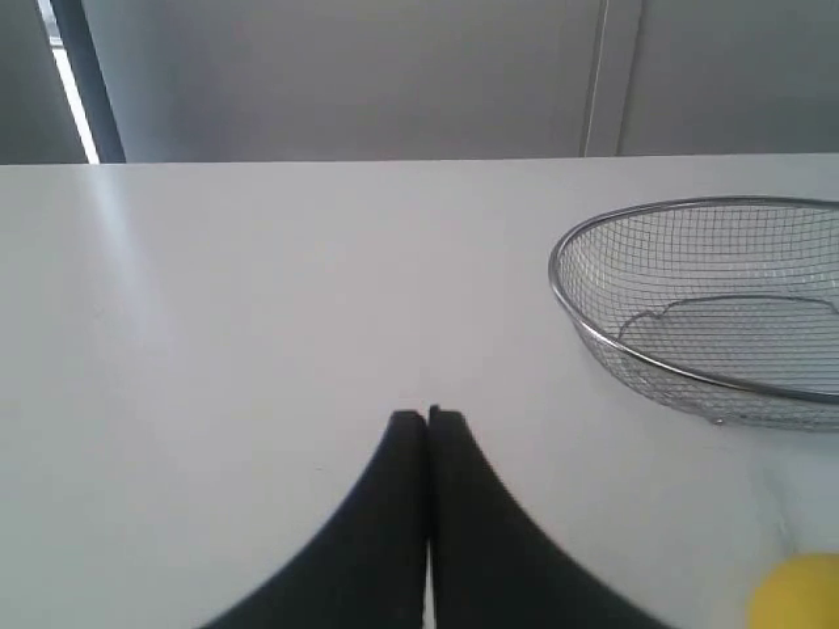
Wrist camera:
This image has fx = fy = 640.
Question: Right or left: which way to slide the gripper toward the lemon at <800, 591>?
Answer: Right.

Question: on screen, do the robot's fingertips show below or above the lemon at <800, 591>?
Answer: Above.

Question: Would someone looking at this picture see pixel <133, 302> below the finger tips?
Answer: No.

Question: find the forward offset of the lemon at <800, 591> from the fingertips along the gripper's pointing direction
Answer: 7.9cm.

